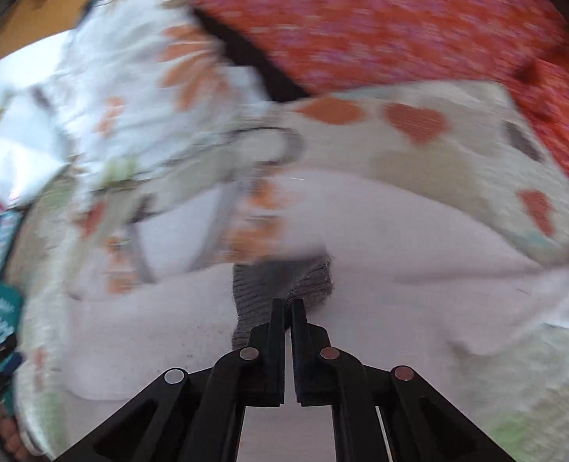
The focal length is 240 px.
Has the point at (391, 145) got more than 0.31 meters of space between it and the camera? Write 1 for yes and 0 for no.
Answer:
0
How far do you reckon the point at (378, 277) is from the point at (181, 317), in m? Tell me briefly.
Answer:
Estimated: 0.174 meters.
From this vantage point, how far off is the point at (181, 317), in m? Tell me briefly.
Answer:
0.198 meters or so.
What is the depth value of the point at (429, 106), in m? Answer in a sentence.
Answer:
That's 0.276 meters.
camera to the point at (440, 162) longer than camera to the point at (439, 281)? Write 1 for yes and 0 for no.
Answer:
1
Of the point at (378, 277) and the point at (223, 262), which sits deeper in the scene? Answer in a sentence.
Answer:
I'd go with the point at (223, 262).
